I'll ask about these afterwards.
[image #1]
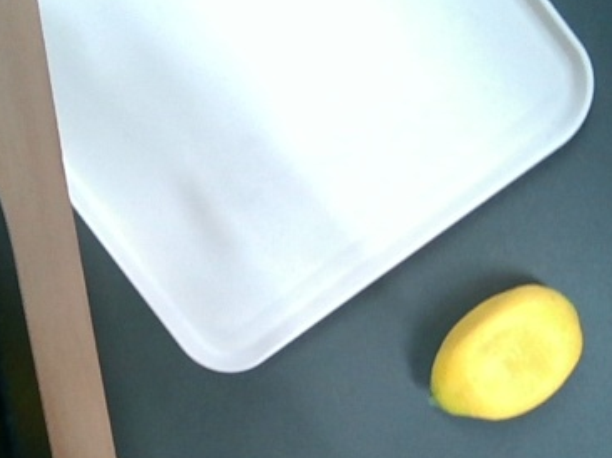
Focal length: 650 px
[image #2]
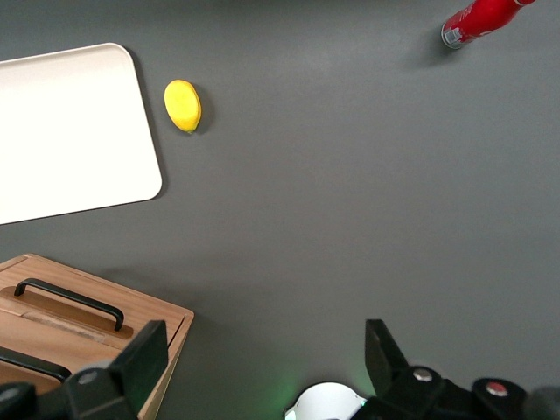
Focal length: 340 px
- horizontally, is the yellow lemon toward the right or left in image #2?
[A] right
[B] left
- [B] left
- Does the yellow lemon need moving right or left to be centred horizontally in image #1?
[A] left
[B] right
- [A] left
